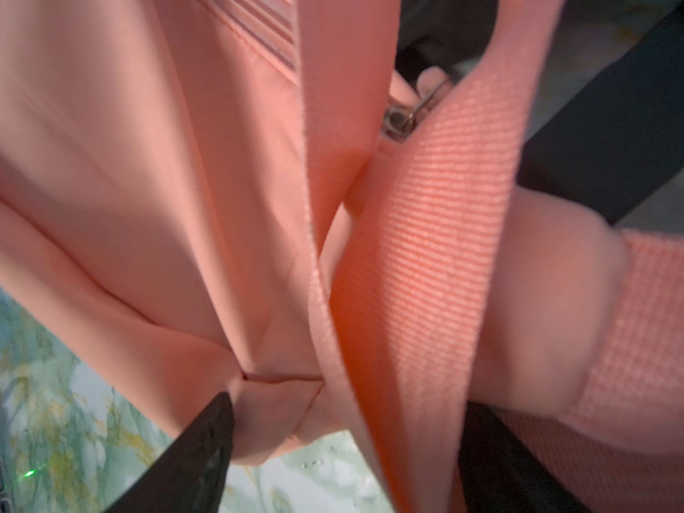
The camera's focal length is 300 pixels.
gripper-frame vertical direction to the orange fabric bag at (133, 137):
Up.
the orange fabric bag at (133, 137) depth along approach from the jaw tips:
2.3 inches.
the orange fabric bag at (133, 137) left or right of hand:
Left.
